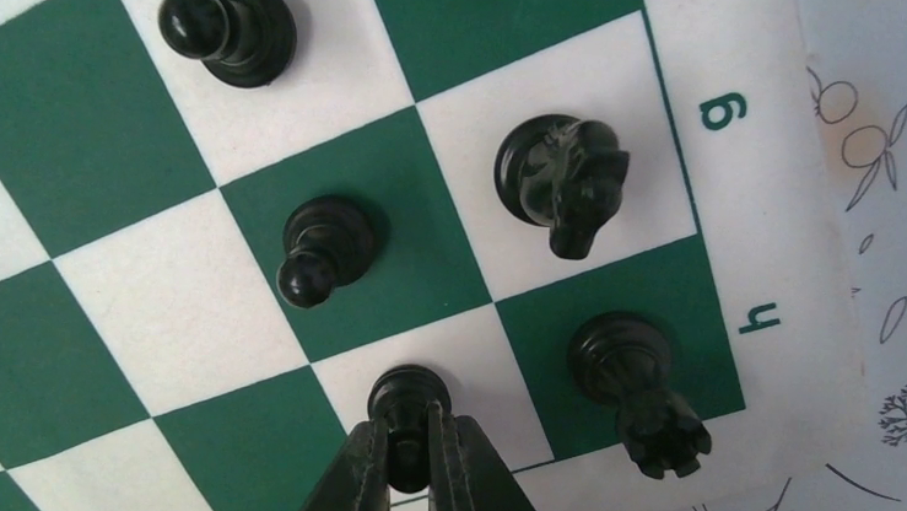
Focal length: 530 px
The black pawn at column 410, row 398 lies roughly 0.4 inches from the fingertips.
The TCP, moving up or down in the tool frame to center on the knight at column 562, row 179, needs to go 2.1 inches up.
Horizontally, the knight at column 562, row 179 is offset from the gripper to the right.
